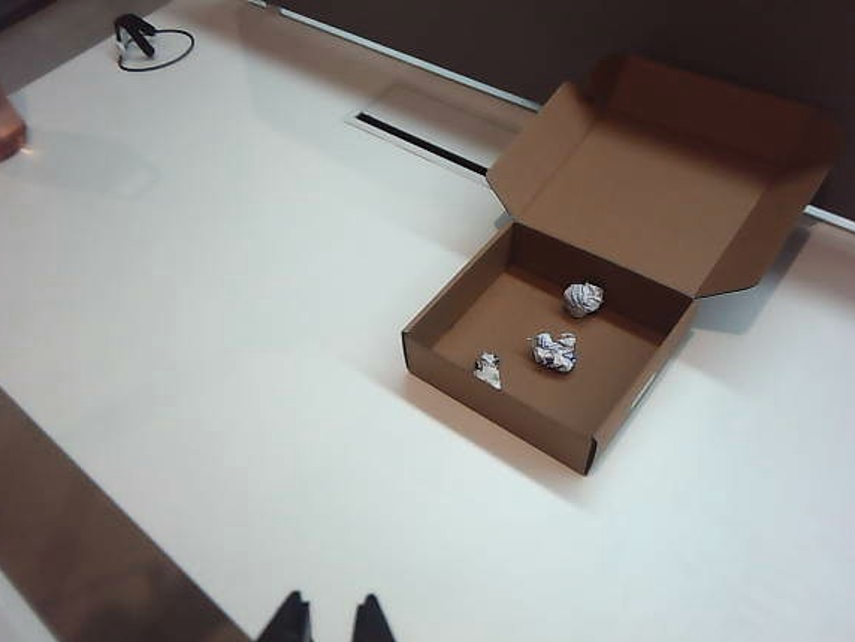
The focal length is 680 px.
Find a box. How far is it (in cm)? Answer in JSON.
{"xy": [658, 183], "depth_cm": 70.2}
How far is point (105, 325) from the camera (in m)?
0.77
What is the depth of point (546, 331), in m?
0.70
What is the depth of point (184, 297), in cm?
78.3
